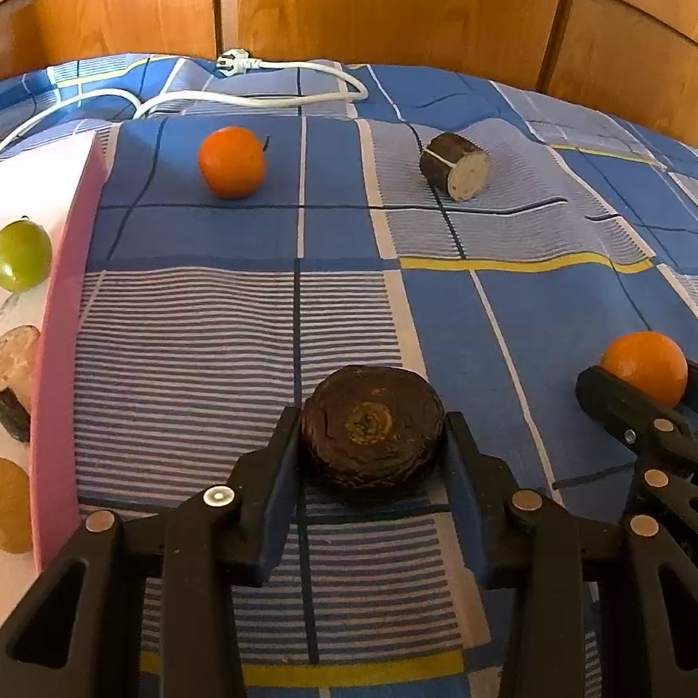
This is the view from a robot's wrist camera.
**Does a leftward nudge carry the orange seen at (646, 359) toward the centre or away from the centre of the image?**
toward the centre

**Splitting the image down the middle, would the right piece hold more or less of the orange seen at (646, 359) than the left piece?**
more

